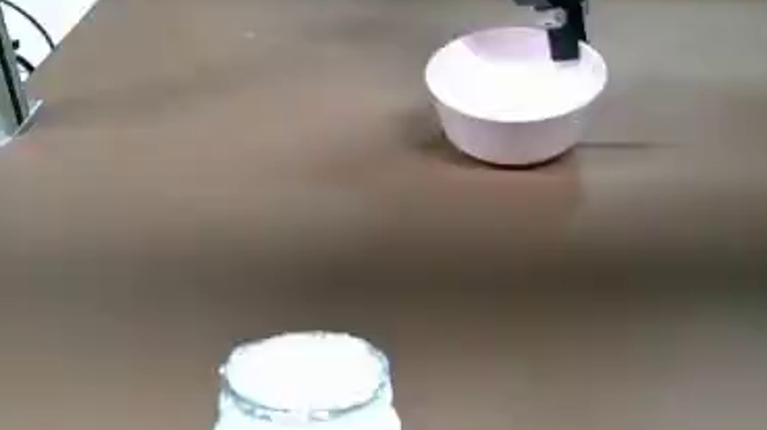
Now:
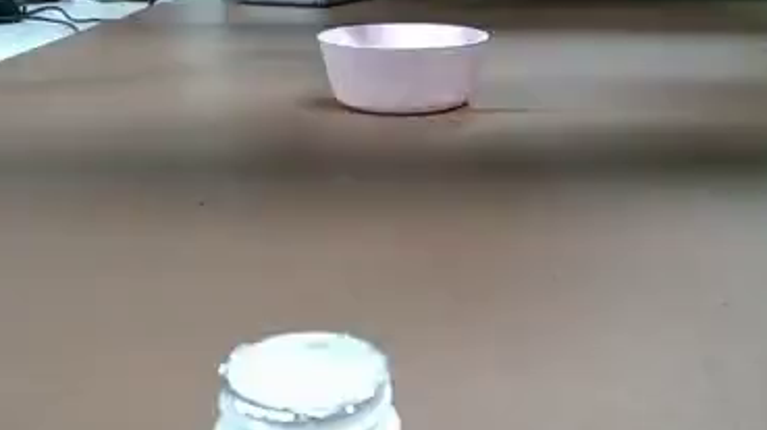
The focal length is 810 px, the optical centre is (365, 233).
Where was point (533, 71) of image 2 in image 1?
[623, 74]
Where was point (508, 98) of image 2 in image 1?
[608, 135]
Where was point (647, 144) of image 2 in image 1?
[763, 239]
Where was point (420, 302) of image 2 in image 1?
out of view
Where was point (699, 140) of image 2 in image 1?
out of view
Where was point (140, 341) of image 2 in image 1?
out of view
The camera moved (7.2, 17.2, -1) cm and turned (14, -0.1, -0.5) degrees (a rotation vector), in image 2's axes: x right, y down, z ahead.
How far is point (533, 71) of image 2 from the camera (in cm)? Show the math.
In image 1: (623, 74)
Lens distortion: small
Without the rotation = (623, 74) rotated by (-14, 0.1, 0.5) degrees = (621, 276)
Disparity in y = 276 - 71 = 205 px
Pixels from centre = 276 - 233 = 43 px
Depth = (focal length · move down - pixels from centre · move ahead) / disparity = (810 · 17.2 - 43 · (-1)) / 205 = (13932 - (-43)) / 205 = 13975 / 205 = 68.2 cm
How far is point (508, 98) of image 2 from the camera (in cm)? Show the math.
In image 1: (608, 135)
Lens distortion: small
Without the rotation = (608, 135) rotated by (-14, 0.1, 0.5) degrees = (610, 336)
Disparity in y = 336 - 98 = 238 px
Pixels from centre = 336 - 233 = 103 px
Depth = (focal length · move down - pixels from centre · move ahead) / disparity = (810 · 17.2 - 103 · (-1)) / 238 = (13932 - (-103)) / 238 = 14035 / 238 = 59.0 cm
